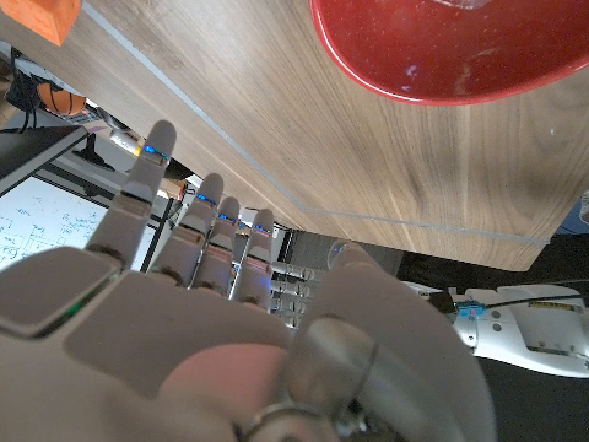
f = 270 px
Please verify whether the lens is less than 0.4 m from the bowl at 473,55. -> Yep.
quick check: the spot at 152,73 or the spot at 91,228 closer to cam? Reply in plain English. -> The spot at 152,73 is closer.
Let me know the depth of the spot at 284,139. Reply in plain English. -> Roughly 0.439 m from the viewpoint.
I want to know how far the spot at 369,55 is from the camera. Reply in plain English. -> Around 0.217 m.
